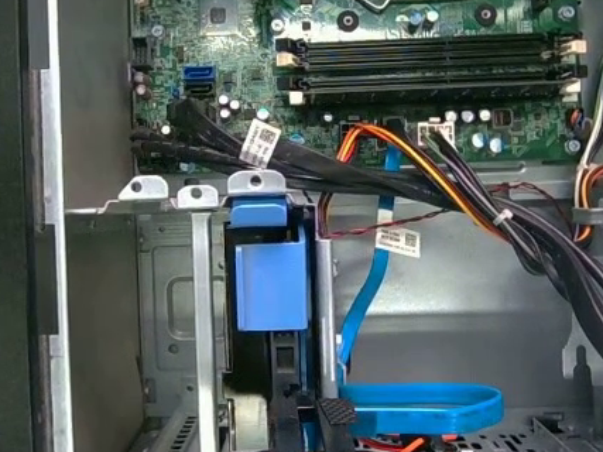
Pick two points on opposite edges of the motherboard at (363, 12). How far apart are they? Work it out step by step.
True size ≈ 24.6 cm
Edge pixels: (132, 12), (578, 12)
Apparent size = 578 - 132 = 446 px
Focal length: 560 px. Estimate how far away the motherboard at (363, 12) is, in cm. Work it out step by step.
Depth = focal length · true size / apparent size = 560 · 24.6 / 446 = 30.9 cm
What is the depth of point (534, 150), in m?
0.305
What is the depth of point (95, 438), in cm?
22.9
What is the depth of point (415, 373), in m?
0.324
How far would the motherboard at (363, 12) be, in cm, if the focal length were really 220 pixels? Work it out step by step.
Depth = focal length · true size / apparent size = 220 · 24.6 / 446 = 12.1 cm
